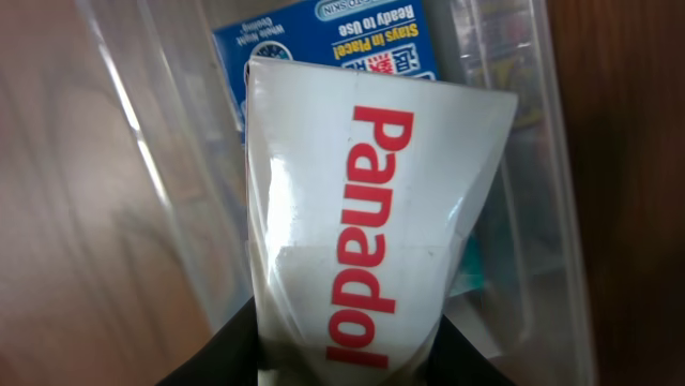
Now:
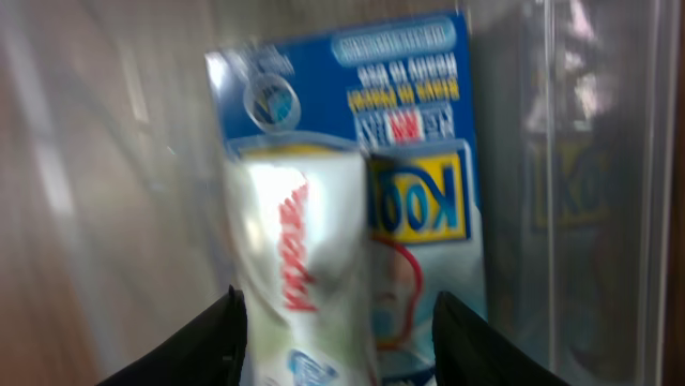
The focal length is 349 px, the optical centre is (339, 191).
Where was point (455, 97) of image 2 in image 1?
[416, 35]
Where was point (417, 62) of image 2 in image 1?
[384, 15]
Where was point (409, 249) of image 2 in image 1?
hidden
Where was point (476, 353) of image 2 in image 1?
on the gripper
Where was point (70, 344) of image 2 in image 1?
[128, 308]
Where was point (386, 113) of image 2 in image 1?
[364, 56]
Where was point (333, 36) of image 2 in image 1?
[316, 4]
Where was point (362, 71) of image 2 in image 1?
[342, 28]
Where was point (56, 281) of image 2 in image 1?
[109, 255]
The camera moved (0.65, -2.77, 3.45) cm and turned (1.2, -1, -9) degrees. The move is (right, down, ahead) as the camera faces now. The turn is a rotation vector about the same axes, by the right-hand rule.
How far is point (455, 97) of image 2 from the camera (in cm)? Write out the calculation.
In image 1: (416, 35)
Lens distortion: small
Without the rotation = (416, 35) rotated by (-1.2, 1, 9) degrees = (445, 57)
Disparity in y = 57 - 97 = -40 px
Pixels from centre = 57 - 191 = -134 px
Depth = (focal length · move down - pixels from centre · move ahead) / disparity = (349 · (-2.77) - (-134) · 3.45) / (-40) = (-966.73 - (-462.3)) / (-40) = -504.43 / (-40) = 12.6 cm
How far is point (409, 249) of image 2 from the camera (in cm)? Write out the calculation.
In image 1: hidden, so can't triangulate
Estimated depth ≈ 14.4 cm
